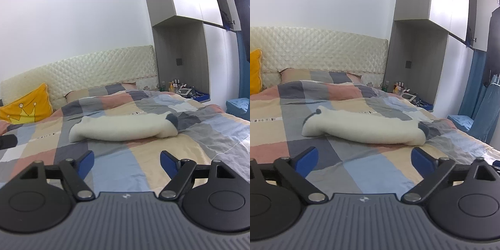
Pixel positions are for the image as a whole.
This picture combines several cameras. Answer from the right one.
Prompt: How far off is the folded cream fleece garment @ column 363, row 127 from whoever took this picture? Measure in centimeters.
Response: 65.0

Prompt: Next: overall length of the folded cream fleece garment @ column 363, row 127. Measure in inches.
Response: 20.3

